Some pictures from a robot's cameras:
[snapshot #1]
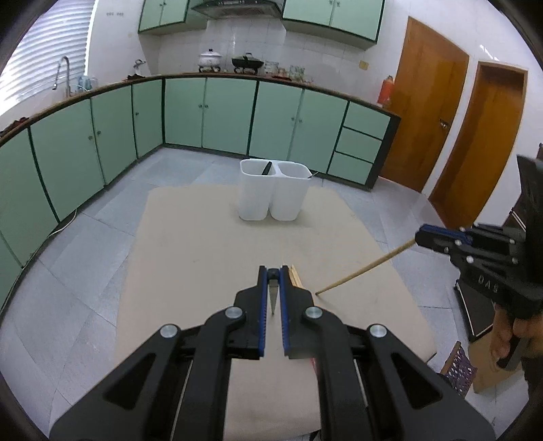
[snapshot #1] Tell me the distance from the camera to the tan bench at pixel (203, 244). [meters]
0.399
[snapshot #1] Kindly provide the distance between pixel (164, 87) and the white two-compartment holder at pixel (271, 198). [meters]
1.887
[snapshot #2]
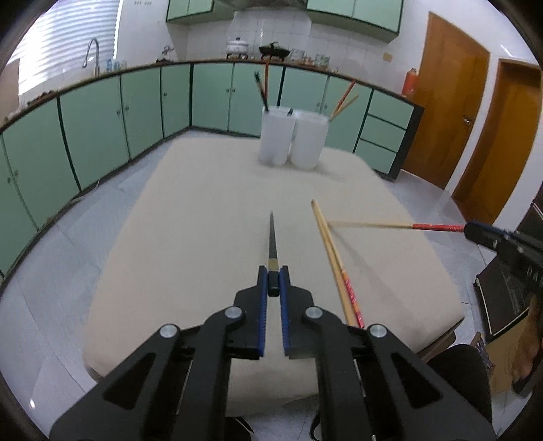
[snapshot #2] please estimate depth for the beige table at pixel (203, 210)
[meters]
0.324
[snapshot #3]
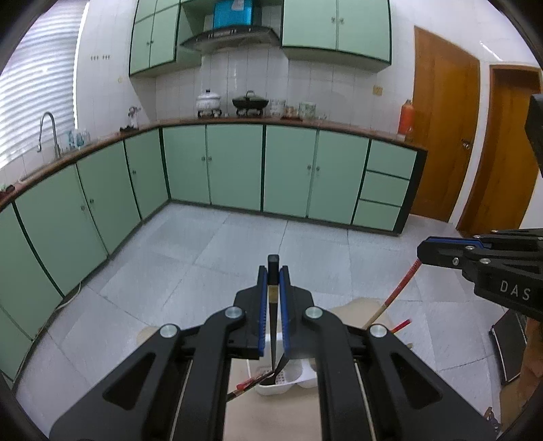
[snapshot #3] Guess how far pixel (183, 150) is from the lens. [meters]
1.565
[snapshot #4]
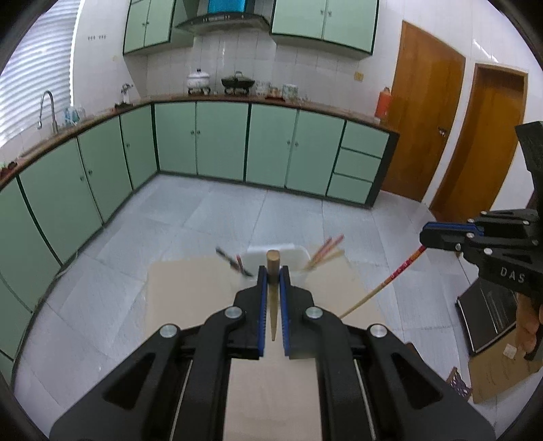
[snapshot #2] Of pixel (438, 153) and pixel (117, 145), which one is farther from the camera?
pixel (438, 153)
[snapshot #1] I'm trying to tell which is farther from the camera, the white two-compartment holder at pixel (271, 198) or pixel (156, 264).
white two-compartment holder at pixel (271, 198)
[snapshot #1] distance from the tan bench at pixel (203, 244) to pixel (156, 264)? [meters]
0.103
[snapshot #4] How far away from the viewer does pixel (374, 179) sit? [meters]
1.617
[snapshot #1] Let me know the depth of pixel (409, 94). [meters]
1.544
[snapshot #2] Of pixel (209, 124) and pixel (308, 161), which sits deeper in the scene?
pixel (209, 124)
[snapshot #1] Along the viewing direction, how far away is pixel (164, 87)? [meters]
1.476
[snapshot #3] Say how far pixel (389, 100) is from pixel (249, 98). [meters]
1.251
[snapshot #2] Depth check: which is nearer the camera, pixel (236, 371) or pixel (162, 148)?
pixel (236, 371)
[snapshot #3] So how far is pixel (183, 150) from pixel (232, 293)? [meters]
1.222
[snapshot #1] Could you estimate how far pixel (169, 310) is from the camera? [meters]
0.281
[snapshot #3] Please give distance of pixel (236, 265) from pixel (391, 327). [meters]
1.006
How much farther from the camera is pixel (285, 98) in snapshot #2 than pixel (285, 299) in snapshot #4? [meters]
1.447
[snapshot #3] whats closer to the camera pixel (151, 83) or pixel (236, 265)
pixel (236, 265)
